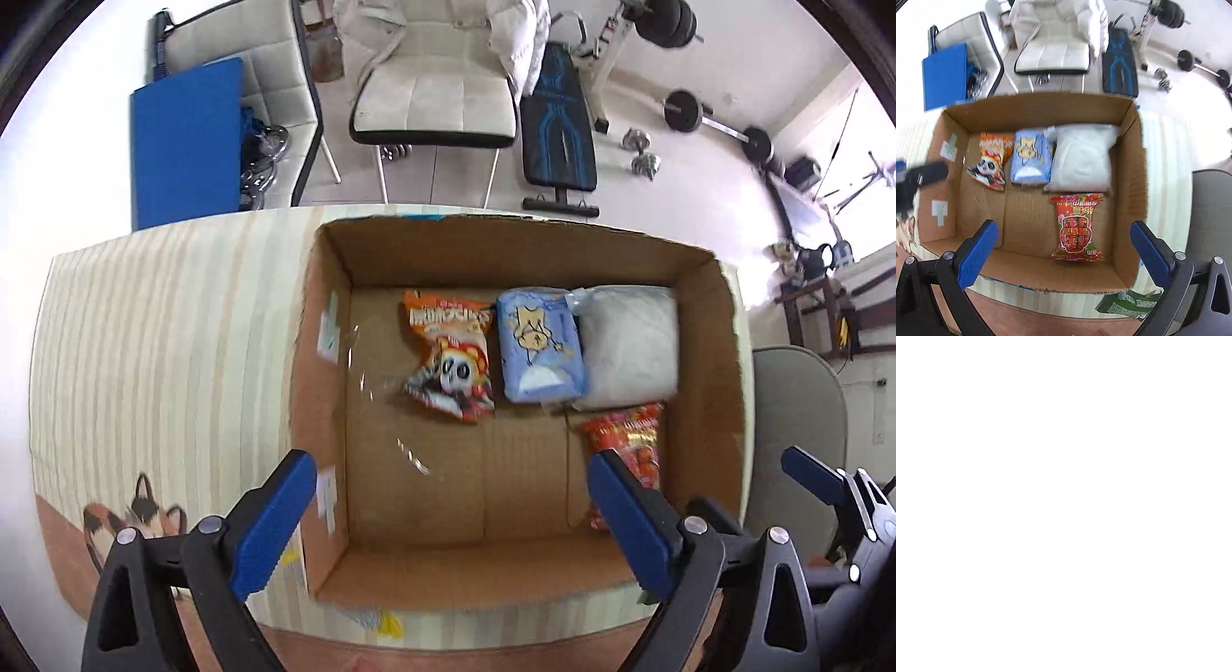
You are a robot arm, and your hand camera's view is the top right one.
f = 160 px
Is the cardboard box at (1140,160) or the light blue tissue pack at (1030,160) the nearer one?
the cardboard box
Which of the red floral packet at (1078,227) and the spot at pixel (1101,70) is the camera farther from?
the spot at pixel (1101,70)
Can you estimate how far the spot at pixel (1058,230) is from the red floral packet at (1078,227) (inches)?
about 1.3 inches
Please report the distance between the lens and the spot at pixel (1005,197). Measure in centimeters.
about 25.8 centimeters
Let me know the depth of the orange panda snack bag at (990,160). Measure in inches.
about 10.2 inches
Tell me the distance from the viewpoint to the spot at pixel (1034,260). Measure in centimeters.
about 22.8 centimeters
